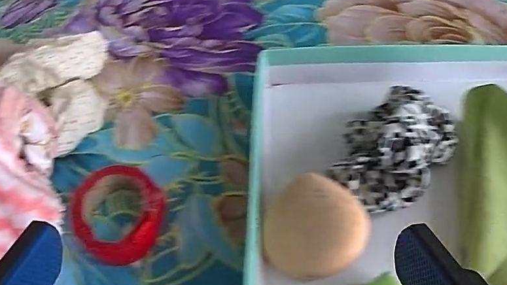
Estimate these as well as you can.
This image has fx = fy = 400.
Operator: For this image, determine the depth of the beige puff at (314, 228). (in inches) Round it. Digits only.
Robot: 7
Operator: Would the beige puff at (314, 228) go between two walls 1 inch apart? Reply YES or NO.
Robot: NO
